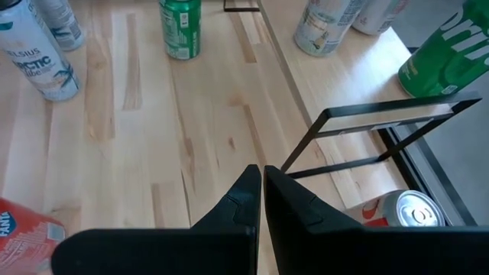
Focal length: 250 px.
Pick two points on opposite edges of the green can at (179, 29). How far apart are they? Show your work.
Real span ≈ 6.1 cm
Opposite edges: (163, 29), (200, 29)
Span in pixels = 200 − 163 = 37 px
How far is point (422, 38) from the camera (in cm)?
211.7
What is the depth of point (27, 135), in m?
0.35
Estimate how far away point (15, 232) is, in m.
0.21
